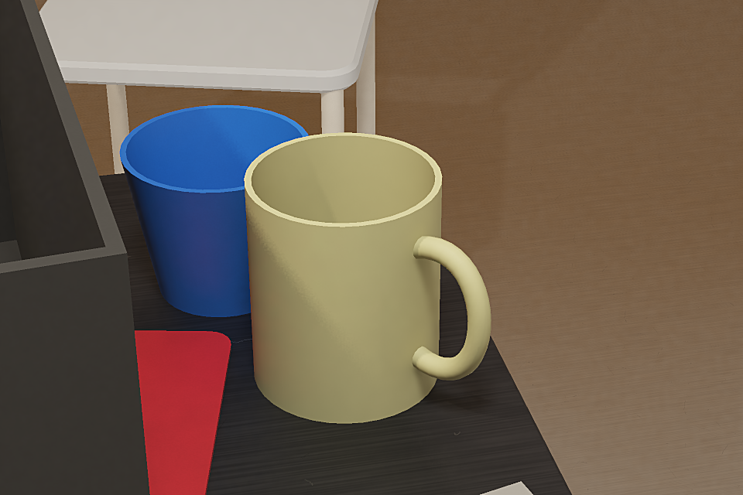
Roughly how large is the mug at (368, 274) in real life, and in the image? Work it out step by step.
True size ~ 13.0 cm
Opposite edges: (361, 133), (376, 419)
Apparent size = sqrt((376 - 361)**2 + (419 - 133)**2) = 286 px
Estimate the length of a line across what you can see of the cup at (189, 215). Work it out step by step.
True size ~ 10.2 cm
Opposite edges: (163, 296), (226, 105)
Apparent size = sqrt((226 - 163)**2 + (296 - 105)**2) = 201 px
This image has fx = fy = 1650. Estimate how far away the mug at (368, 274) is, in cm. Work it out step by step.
Depth = focal length * true size / apparent size = 1650 * 13.0 / 286 = 75.0 cm
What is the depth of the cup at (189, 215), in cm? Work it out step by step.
Depth = focal length * true size / apparent size = 1650 * 10.2 / 201 = 83.7 cm
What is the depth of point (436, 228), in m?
0.715
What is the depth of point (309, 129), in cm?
289.8
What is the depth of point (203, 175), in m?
0.844
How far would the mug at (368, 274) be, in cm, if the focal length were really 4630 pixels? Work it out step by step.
Depth = focal length * true size / apparent size = 4630 * 13.0 / 286 = 210.5 cm
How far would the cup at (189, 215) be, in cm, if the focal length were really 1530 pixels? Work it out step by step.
Depth = focal length * true size / apparent size = 1530 * 10.2 / 201 = 77.6 cm
